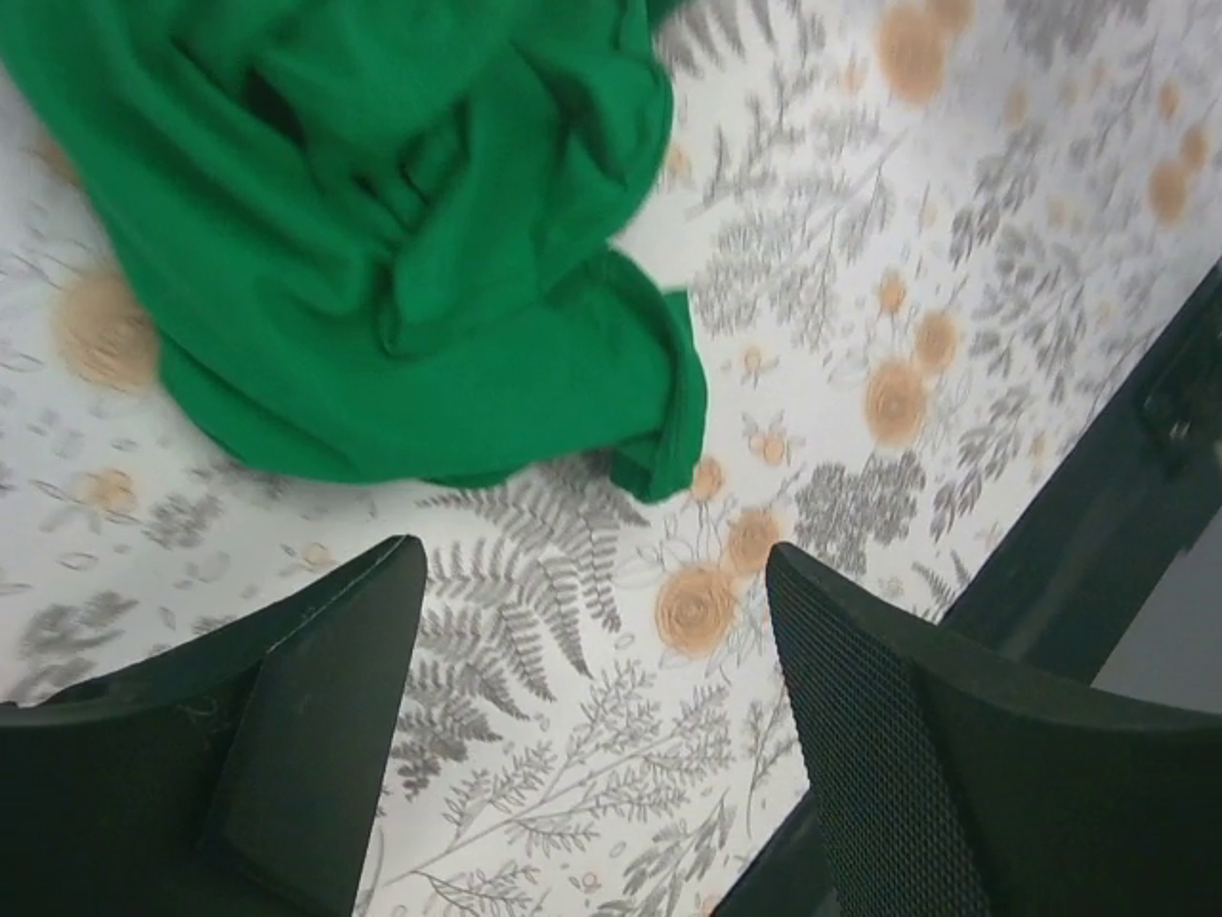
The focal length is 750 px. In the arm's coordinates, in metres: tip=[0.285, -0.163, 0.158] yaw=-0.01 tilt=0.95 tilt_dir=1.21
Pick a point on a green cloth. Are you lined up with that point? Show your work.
Green cloth: at (363, 201)
Going straight down, the gripper lands at: (428, 510)
Gap right in the picture ~ -0.031 m
Gap up in the picture ~ 0.092 m
Picture right, in the arm's axes = (cos(yaw), sin(yaw)) = (cos(-0.01), sin(-0.01)) = (1.000, -0.010)
Picture up, in the arm's axes = (-sin(yaw), cos(yaw)) = (0.010, 1.000)
Move = gap right * picture right + gap up * picture up = -0.031 * (1.000, -0.010) + 0.092 * (0.010, 1.000) = (-0.030, 0.092) m
Goal = tip + move = (0.285, -0.163) + (-0.030, 0.092) = (0.255, -0.071) m
Distance to move = sqrt((-0.030)**2 + 0.092**2) = 0.097 m
Lined up (within 0.02 m)? 0.097 >= 0.02, so no
